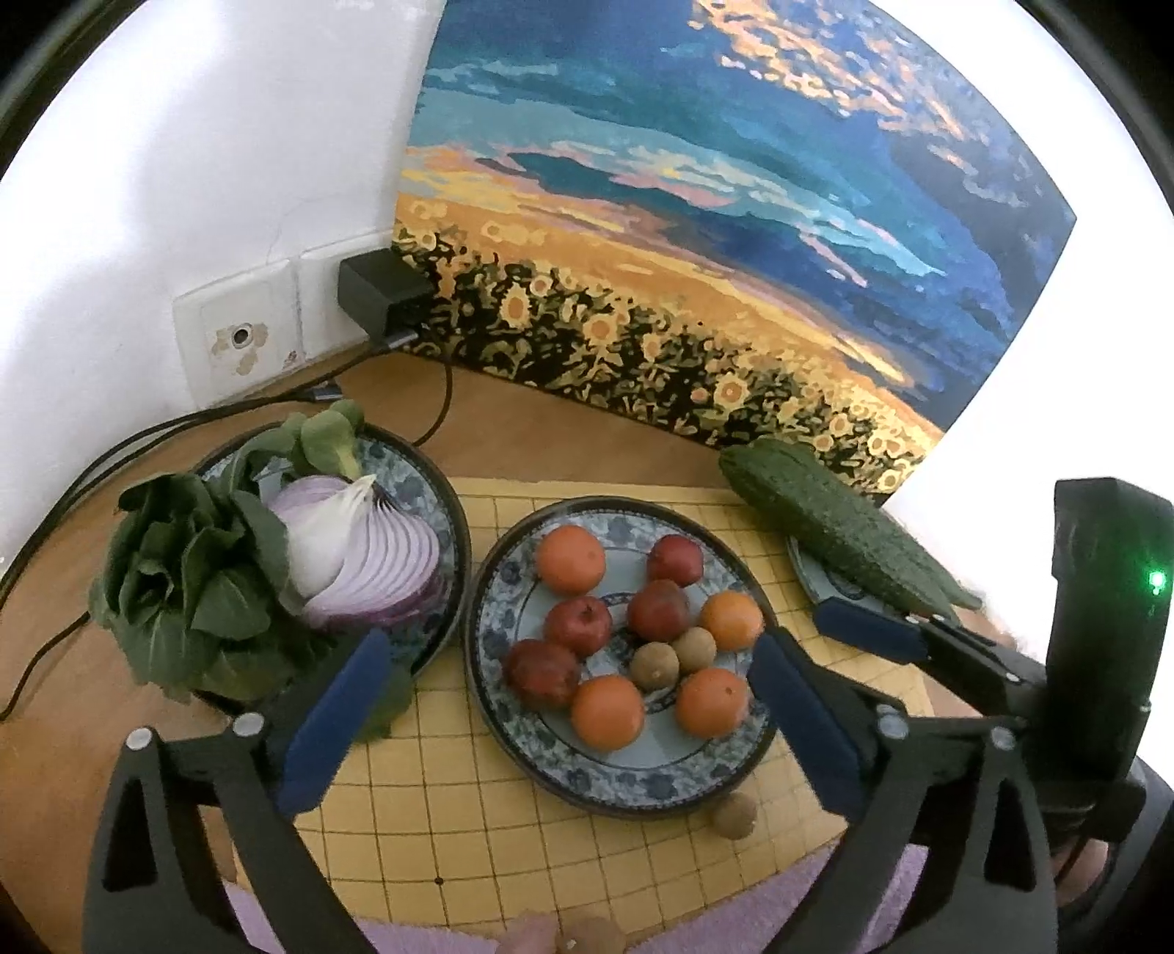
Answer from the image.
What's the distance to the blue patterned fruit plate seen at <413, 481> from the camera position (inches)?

9.3in

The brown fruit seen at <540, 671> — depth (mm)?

170mm

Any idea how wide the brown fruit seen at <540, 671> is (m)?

0.031m

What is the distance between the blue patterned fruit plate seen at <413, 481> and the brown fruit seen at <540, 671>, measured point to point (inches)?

5.0in

